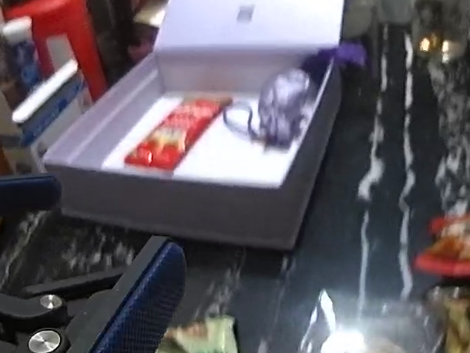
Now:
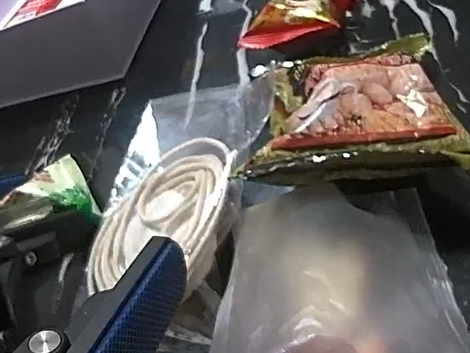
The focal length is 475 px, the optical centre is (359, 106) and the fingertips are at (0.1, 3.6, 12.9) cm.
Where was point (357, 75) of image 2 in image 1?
out of view
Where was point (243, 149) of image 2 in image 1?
out of view
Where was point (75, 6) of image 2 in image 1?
[269, 185]
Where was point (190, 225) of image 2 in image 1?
out of view
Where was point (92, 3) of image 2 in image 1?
[283, 186]
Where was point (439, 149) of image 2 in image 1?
out of view
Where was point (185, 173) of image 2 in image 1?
out of view
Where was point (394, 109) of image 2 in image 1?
out of view
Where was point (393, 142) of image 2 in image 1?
out of view
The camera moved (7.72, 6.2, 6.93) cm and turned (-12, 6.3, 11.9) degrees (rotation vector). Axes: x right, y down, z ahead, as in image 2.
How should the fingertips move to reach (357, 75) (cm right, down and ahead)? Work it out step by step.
Match in image 1: out of view, so can't triangulate
Depth by eye ~ 16.8 cm
Right of the camera = (x - centre x) * depth / focal length = (357 - 359) * 16.8 / 475 = -0.1 cm
Down from the camera = (y - centre y) * depth / focal length = (75 - 106) * 16.8 / 475 = -1.1 cm
Offset = (right, down, depth) - fingertips = (-0.1, -1.1, 16.8) - (0.1, 3.6, 12.9) = (-0.2, -4.7, 3.9) cm
Between the fingers? no
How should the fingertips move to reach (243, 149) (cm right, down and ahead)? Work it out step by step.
Match in image 1: out of view, so can't triangulate
Depth by eye ~ 17.6 cm
Right of the camera = (x - centre x) * depth / focal length = (243 - 359) * 17.6 / 475 = -4.3 cm
Down from the camera = (y - centre y) * depth / focal length = (149 - 106) * 17.6 / 475 = 1.6 cm
Offset = (right, down, depth) - fingertips = (-4.3, 1.6, 17.6) - (0.1, 3.6, 12.9) = (-4.4, -2.0, 4.7) cm
Between the fingers? no
